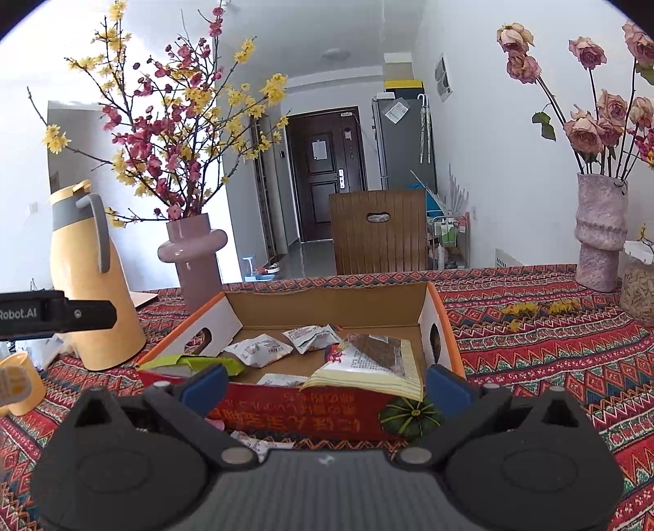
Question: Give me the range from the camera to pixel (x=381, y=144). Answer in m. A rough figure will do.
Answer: approximately 2.73 m

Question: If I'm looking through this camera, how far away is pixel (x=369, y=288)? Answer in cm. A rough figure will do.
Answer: approximately 43 cm

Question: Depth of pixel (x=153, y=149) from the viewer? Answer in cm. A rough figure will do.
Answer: approximately 41 cm

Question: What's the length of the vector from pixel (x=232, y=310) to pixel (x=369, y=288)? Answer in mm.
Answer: approximately 225 mm

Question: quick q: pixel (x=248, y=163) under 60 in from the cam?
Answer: nope

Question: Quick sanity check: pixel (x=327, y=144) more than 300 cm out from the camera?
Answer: yep

